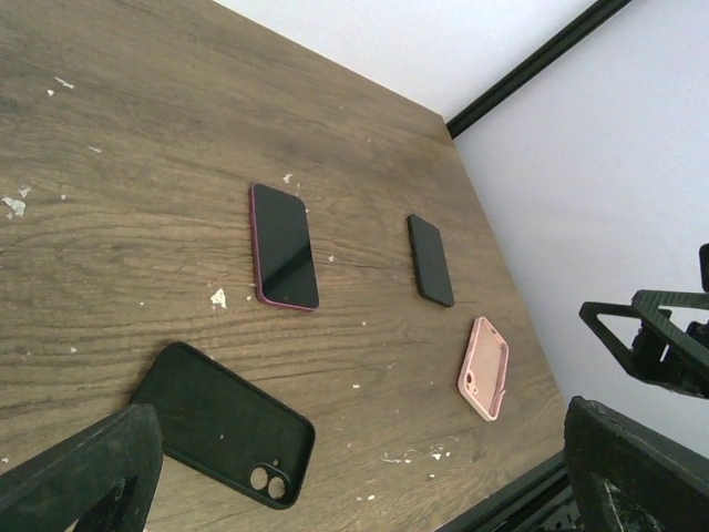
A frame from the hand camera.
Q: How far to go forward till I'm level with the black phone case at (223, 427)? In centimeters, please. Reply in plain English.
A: Something like 18.4cm.
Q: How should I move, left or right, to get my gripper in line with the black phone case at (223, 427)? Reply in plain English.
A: That's left.
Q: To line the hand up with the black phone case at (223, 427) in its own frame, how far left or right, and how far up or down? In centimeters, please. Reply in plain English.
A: Go 10.7cm to the left and 18.3cm down.
